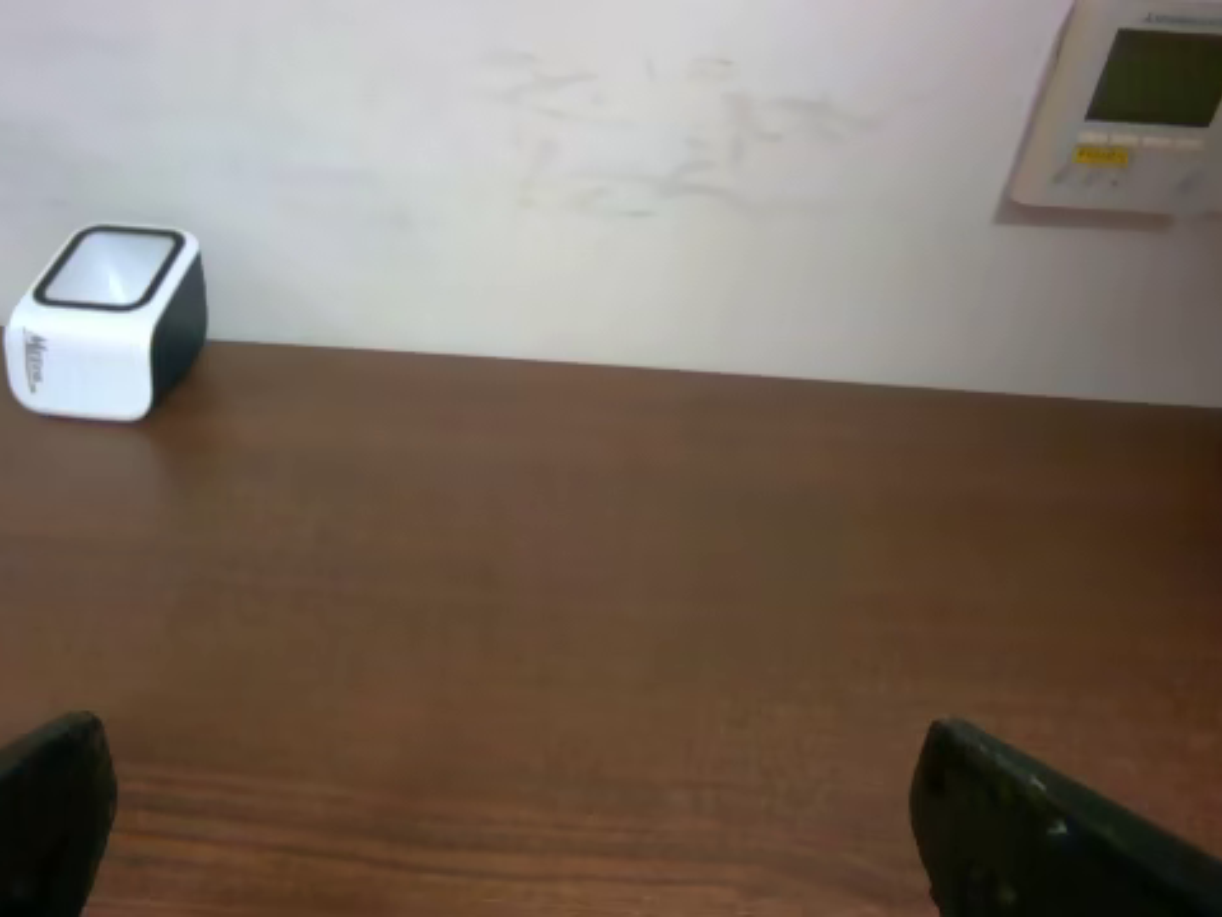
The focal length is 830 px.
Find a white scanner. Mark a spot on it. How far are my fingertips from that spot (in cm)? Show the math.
Where the fingertips would meet: at (507, 758), depth ≈ 9.5 cm
White scanner: at (105, 322), depth ≈ 48.6 cm
Ahead = object depth − fingertip depth = 48.6 − 9.5 = 39.1 cm
Right of the fingertips ≈ -23.8 cm
Down from the fingertips ≈ -11.3 cm
Distance = √(ahead² + right² + down²) = √(39.1² + (-23.8)² + (-11.3)²) = 47.1 cm
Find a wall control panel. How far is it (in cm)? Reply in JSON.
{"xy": [1164, 103], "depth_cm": 53.3}
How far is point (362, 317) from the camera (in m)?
0.625
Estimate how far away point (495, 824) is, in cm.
27.9
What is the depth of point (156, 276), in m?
0.524
